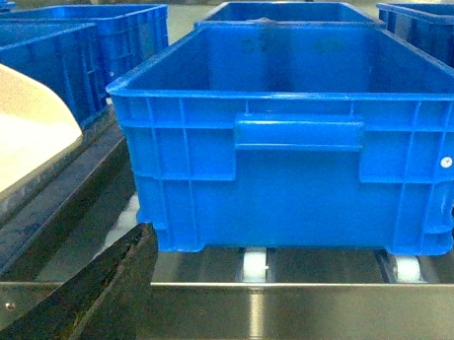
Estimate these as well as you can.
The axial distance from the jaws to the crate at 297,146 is 7.9 inches.
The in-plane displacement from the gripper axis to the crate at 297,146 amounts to 0.1 inches to the right and 3.4 inches down.
